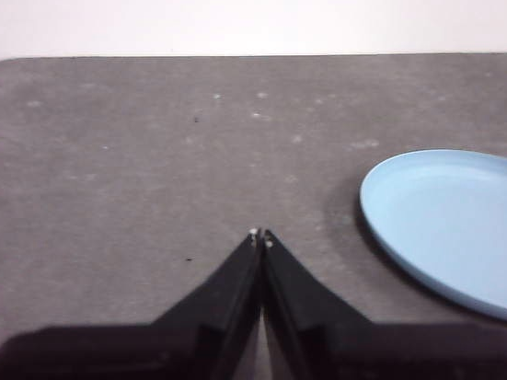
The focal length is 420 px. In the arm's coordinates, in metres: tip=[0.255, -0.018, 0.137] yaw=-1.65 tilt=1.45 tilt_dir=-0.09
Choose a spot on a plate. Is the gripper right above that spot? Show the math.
Plate: at (461, 228)
Going straight down, the gripper lands: below the picture
Offset right in the picture ≈ 0.169 m
Offset up in the picture ≈ 0.174 m
Picture right, in the arm's axes = (cos(yaw), sin(yaw)) = (cos(-1.65), sin(-1.65)) = (-0.079, -0.997)
Picture up, in the arm's axes = (-sin(yaw), cos(yaw)) = (0.997, -0.079)
Move = offset right * picture right + offset up * picture up = 0.169 * (-0.079, -0.997) + 0.174 * (0.997, -0.079) = (0.160, -0.182) m
Target = tip + move = (0.255, -0.018) + (0.160, -0.182) = (0.415, -0.200) m
Length of the move = sqrt(0.160^2 + (-0.182)^2) = 0.242 m
Lined up (within 0.02 m)? 0.242 >= 0.02, so no
